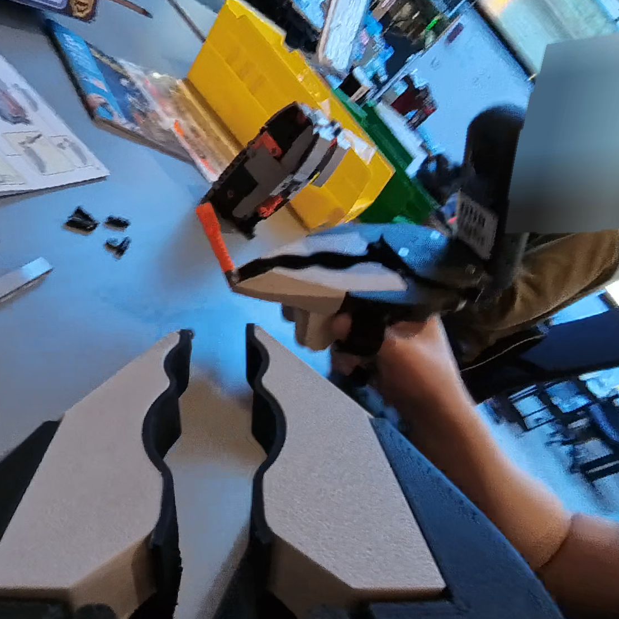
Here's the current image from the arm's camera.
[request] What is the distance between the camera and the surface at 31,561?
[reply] roughly 5.6 centimetres
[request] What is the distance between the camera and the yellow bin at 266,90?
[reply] roughly 60.0 centimetres
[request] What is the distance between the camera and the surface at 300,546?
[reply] roughly 6.6 centimetres
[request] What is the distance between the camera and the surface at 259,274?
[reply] roughly 27.3 centimetres
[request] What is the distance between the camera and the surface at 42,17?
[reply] roughly 40.4 centimetres
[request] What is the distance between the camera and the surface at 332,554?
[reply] roughly 6.6 centimetres
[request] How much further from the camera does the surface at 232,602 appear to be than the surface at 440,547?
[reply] roughly 10.6 centimetres
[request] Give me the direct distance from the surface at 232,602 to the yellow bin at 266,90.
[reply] roughly 57.8 centimetres
